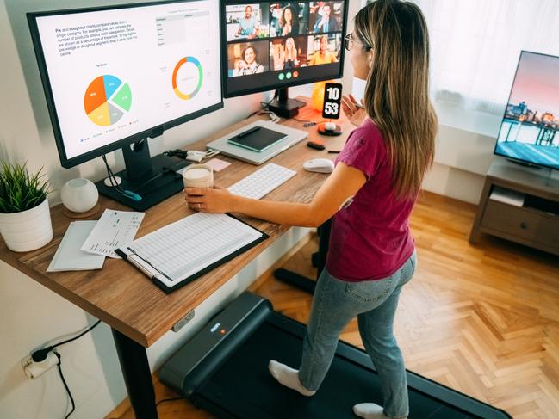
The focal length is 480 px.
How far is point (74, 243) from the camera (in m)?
1.228
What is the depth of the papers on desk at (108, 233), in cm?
132.0
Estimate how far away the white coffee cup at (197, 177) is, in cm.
140.6
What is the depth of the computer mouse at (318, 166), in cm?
166.7
